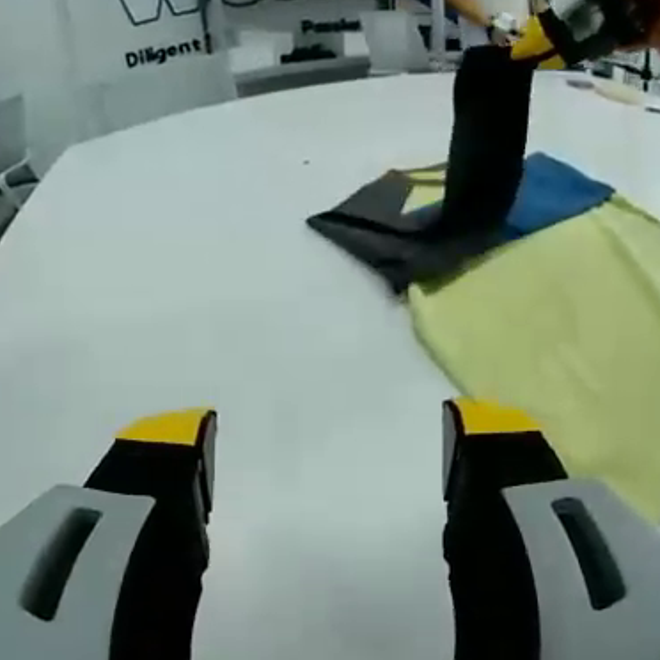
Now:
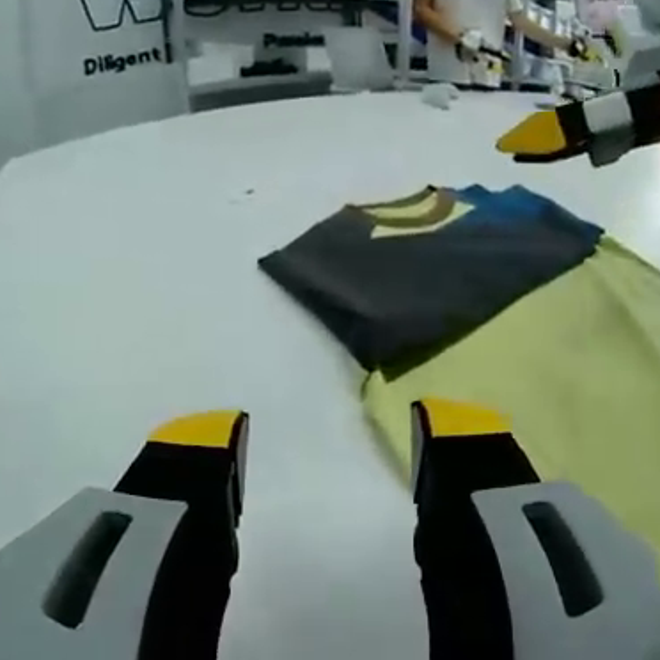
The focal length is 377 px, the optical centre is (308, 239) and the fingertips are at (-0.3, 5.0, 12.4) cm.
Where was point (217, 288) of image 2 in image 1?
[266, 256]
